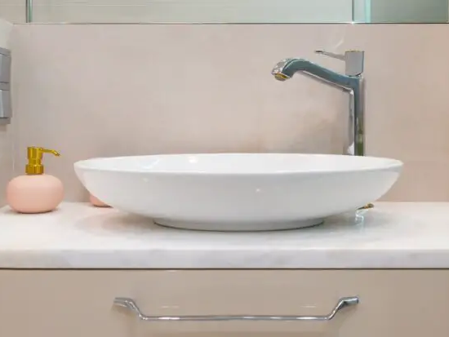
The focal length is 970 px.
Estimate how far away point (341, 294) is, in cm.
149.2
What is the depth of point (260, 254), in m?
1.486
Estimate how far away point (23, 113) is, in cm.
199.0
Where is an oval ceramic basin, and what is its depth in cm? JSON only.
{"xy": [238, 188], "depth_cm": 151.5}
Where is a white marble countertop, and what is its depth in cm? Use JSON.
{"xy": [238, 252], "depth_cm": 148.9}
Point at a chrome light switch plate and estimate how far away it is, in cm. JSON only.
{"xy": [0, 86], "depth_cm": 189.8}
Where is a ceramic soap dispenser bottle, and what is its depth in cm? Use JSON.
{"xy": [35, 186], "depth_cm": 180.7}
